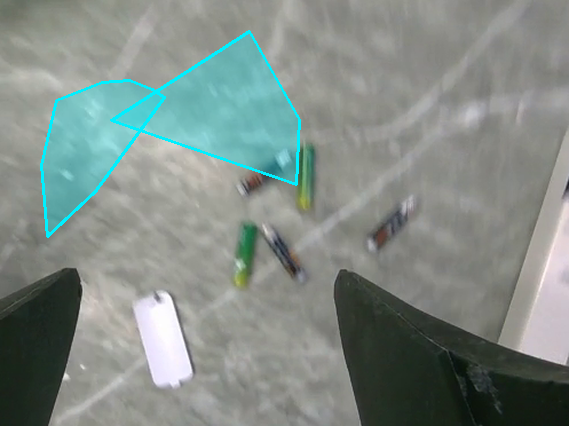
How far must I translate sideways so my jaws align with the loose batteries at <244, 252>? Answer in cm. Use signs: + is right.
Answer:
2.0
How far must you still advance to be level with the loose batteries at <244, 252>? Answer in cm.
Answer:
9.6
